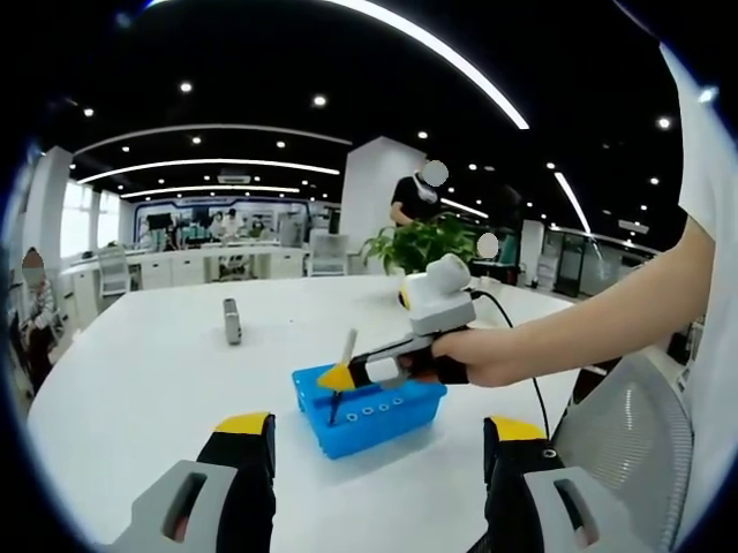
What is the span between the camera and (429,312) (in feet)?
0.749

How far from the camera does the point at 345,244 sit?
3.042 meters

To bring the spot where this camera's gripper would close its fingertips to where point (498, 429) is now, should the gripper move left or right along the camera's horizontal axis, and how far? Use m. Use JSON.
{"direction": "right", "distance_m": 0.050}

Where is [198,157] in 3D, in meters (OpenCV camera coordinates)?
(-3.521, -2.749, 3.033)

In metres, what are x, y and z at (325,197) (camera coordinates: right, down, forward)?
(-1.293, -2.334, 5.053)

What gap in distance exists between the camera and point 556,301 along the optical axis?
1300 mm

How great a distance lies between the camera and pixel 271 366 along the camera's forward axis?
37.8 centimetres

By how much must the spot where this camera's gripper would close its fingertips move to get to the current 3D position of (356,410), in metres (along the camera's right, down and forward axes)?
(-0.038, 0.089, 0.187)

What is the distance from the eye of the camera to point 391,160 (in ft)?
9.664

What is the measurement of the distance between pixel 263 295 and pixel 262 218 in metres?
4.813

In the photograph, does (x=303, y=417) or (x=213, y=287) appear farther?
(x=213, y=287)

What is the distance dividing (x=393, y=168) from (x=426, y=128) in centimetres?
76.4

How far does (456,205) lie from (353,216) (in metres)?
2.468

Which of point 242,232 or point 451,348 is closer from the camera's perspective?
point 451,348

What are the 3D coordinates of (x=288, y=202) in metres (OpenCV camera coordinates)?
(-2.103, -2.205, 4.840)

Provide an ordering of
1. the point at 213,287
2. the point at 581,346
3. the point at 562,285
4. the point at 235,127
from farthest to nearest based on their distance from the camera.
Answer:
the point at 562,285 → the point at 235,127 → the point at 213,287 → the point at 581,346

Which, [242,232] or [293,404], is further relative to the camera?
[242,232]

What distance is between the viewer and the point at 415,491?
0.185 metres

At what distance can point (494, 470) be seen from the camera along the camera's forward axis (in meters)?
0.073

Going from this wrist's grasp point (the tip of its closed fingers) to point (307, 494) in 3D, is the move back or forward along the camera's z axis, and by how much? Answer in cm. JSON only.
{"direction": "forward", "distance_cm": 5.1}

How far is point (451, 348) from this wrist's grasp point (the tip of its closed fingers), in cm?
12.5

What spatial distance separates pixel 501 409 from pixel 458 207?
5075 mm

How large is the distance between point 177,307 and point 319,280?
67.1 cm

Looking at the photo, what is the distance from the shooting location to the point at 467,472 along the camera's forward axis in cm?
20.6

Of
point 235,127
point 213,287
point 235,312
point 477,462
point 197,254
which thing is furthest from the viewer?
point 235,127

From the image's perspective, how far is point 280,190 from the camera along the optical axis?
4722 mm

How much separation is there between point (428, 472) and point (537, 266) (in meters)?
5.987
